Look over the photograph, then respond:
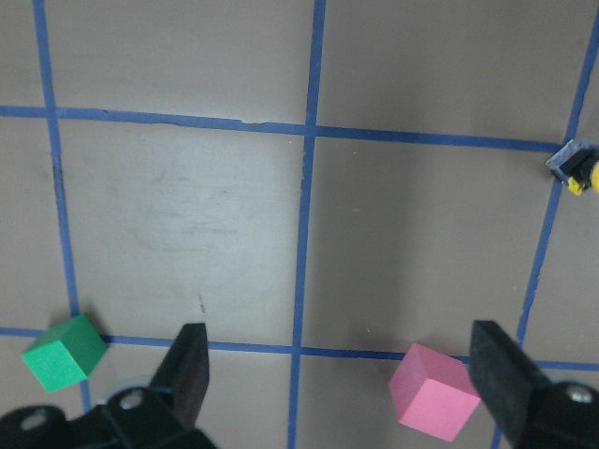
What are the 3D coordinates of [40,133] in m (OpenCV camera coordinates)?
(-0.245, -0.083, 0.402)

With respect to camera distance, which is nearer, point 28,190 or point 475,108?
point 475,108

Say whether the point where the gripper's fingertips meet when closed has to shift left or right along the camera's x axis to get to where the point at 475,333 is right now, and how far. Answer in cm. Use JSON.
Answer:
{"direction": "right", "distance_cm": 4.2}

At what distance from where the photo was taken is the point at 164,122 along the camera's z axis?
0.40 metres

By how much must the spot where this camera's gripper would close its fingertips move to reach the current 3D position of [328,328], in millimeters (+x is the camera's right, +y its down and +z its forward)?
(11, 74, 304)

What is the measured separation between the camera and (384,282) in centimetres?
44.6

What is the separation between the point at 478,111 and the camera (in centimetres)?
39.3

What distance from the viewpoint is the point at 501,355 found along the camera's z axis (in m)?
0.12

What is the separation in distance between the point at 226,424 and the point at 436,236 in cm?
31.9

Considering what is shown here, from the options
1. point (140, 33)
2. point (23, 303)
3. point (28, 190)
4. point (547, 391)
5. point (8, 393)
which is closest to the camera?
point (547, 391)

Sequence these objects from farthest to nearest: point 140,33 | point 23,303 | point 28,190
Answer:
point 23,303 → point 28,190 → point 140,33

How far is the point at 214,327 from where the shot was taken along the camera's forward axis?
1.524ft

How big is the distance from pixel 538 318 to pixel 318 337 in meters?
0.23

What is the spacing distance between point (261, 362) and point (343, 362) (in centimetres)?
8.9

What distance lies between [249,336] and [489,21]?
14.83 inches

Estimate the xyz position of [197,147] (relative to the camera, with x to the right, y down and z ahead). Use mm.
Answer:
(-102, -70, 405)

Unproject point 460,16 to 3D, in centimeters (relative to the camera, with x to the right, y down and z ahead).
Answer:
(13.0, -17.4, 36.8)

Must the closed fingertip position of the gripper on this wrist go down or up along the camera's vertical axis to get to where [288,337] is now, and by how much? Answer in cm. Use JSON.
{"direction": "down", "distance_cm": 8.3}

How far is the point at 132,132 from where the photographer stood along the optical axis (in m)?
0.40

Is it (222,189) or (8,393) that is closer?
(222,189)

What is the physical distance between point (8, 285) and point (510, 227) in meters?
0.51

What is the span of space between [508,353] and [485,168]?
1.060 ft

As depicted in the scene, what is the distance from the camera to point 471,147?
1.322 ft

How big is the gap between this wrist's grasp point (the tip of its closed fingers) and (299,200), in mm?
268

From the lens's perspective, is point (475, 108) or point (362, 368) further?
point (362, 368)

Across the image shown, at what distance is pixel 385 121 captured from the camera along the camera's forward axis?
39.6 centimetres

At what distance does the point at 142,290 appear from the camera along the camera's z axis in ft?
1.48
